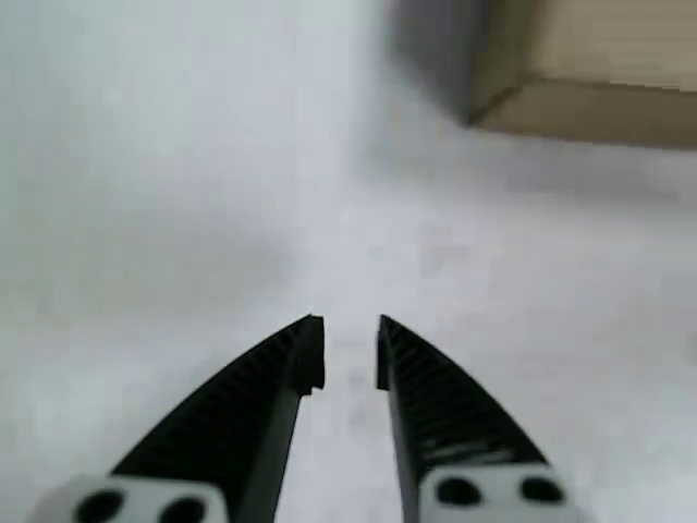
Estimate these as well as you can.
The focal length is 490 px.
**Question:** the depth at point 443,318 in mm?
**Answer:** 160

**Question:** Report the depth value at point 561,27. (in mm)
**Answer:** 108

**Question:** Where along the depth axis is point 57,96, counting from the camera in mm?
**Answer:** 156

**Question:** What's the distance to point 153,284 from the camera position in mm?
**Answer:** 159

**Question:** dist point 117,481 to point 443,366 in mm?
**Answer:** 68

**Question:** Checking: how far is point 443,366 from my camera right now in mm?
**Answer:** 111

